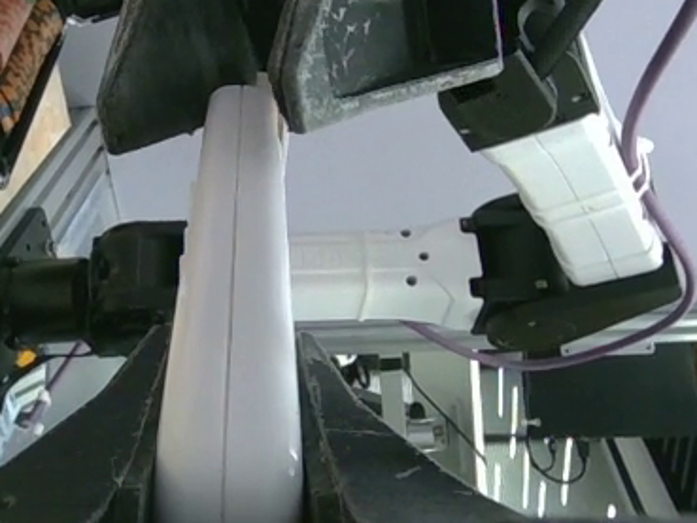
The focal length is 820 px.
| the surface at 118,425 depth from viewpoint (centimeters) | 9.8 |
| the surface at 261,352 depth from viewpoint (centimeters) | 10.2 |
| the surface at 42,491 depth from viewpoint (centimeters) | 7.6 |
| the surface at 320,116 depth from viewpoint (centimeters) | 15.2 |
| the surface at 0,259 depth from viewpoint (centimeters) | 56.4 |
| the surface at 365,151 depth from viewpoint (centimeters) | 85.5 |
